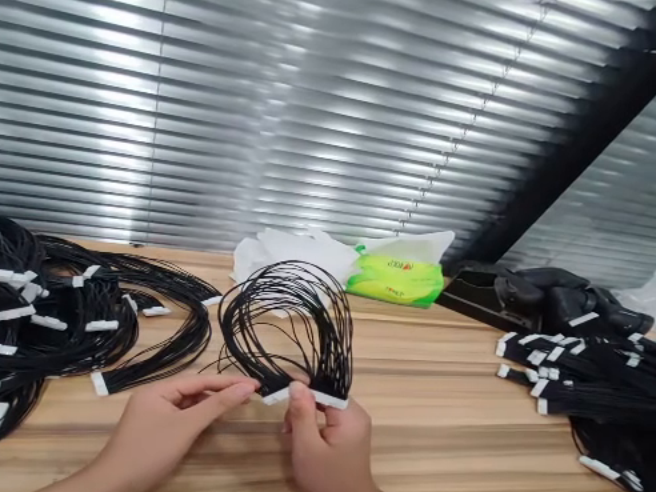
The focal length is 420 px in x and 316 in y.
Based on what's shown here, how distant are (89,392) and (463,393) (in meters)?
0.39

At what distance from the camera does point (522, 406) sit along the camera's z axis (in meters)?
0.46

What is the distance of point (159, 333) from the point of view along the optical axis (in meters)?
0.39

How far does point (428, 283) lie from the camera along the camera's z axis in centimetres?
60.1

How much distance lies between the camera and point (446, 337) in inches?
22.24

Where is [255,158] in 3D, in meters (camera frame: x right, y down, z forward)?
(-0.096, -0.142, 0.572)

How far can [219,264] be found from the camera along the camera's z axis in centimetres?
53.8

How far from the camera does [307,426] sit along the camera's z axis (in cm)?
25.4

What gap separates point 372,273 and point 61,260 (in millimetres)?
391

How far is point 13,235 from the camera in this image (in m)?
0.38

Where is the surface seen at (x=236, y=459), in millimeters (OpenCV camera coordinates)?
(-69, 219, 282)

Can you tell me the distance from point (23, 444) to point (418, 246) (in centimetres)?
52.4

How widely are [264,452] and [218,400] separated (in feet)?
0.32

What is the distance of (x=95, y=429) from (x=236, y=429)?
0.369 ft

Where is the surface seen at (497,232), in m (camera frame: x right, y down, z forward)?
(0.267, -0.020, 0.748)

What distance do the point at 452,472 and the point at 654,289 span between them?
2.332 feet

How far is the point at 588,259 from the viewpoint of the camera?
102.9cm

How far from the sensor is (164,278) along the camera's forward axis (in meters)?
0.49
